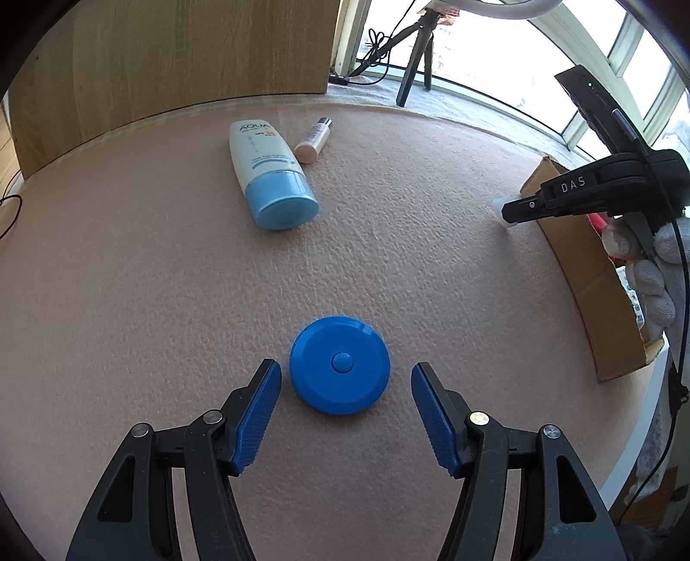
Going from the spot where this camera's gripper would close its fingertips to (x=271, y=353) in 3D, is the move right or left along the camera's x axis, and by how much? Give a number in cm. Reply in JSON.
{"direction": "left", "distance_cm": 3.9}

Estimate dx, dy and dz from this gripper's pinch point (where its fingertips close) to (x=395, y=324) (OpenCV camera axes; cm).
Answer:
(2.9, -1.7, 2.5)

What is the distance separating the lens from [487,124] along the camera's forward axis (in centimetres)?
40.2

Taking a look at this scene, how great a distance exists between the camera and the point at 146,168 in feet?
0.593

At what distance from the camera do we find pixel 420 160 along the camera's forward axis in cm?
24.8

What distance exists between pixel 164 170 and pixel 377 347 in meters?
0.236

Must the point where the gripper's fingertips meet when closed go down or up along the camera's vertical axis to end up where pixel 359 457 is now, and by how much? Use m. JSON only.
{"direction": "down", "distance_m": 0.048}

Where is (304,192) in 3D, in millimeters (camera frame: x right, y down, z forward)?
(-26, -63, 157)

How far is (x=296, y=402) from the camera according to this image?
124 millimetres

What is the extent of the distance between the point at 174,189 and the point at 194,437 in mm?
195

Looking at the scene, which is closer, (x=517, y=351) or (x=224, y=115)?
(x=517, y=351)

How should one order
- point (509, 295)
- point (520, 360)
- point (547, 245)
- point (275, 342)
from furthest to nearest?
1. point (547, 245)
2. point (509, 295)
3. point (520, 360)
4. point (275, 342)

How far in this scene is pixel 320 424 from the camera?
0.121m

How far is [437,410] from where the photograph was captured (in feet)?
0.273

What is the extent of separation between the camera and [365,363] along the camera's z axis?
127mm

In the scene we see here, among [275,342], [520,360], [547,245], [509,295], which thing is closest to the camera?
[275,342]

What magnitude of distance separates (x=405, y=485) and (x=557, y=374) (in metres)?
0.156

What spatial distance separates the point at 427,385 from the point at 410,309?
7.0 cm

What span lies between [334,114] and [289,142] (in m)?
0.092

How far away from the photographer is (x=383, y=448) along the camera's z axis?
121 millimetres

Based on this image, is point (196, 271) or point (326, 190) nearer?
point (196, 271)

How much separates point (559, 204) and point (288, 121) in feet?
0.890

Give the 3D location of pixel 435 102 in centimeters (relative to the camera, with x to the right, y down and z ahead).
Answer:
(16.7, -35.8, 38.3)

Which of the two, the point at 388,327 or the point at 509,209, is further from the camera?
the point at 509,209

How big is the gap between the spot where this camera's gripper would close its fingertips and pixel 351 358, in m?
0.005

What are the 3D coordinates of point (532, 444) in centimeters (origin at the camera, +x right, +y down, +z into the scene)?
(6.0, 4.9, 6.0)

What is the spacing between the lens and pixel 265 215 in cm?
15.0
